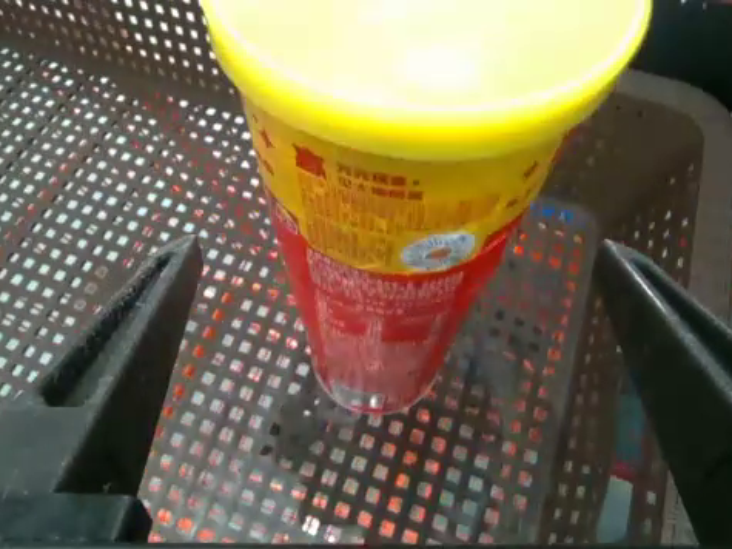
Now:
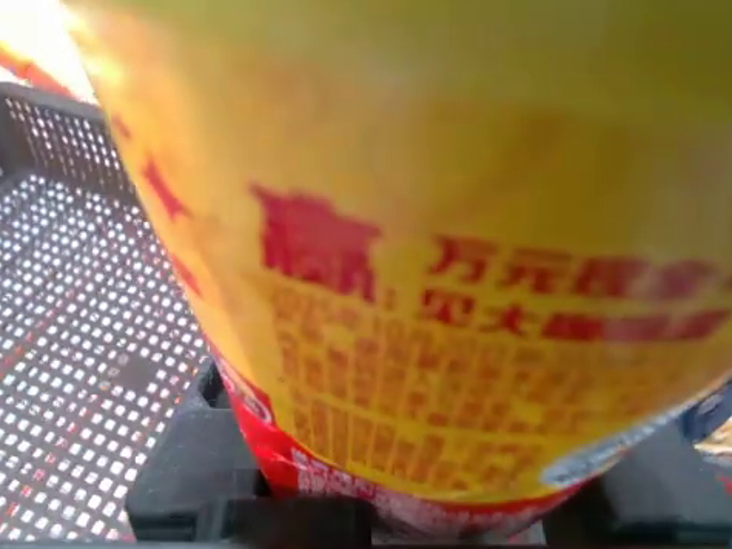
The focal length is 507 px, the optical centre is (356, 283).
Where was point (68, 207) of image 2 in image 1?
[24, 74]
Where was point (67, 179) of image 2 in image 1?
[13, 43]
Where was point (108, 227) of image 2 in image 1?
[72, 104]
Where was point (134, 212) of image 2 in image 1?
[102, 82]
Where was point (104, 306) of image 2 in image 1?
[74, 207]
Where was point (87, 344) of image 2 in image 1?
[56, 257]
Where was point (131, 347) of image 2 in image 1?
[113, 260]
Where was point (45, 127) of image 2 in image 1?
out of view
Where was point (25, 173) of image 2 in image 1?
out of view
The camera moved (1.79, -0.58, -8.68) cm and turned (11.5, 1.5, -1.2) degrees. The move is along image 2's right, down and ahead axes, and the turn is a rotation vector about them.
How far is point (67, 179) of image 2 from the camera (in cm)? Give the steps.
Same point in image 1: (13, 43)
Lens distortion: small
With the camera's turn undone = (13, 43) rotated by (-11.5, -1.5, 1.2) degrees = (23, 149)
Disparity in x = 23 − 67 = -44 px
Pixels from centre = 23 − 356 = -333 px
Depth = (focal length × move right − pixels from centre × move ahead) / disparity = (507 × 1.79 − (-333) × (-8.68)) / (-44) = (907.53 − 2890.44) / (-44) = -1982.91 / (-44) = 45.1 cm
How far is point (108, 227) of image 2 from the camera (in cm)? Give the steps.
Same point in image 1: (72, 104)
Lens distortion: small
With the camera's turn undone = (72, 104) rotated by (-11.5, -1.5, 1.2) degrees = (72, 205)
Disparity in x = 72 − 108 = -36 px
Pixels from centre = 72 − 356 = -284 px
Depth = (focal length × move right − pixels from centre × move ahead) / disparity = (507 × 1.79 − (-284) × (-8.68)) / (-36) = (907.53 − 2465.12) / (-36) = -1557.59 / (-36) = 43.3 cm
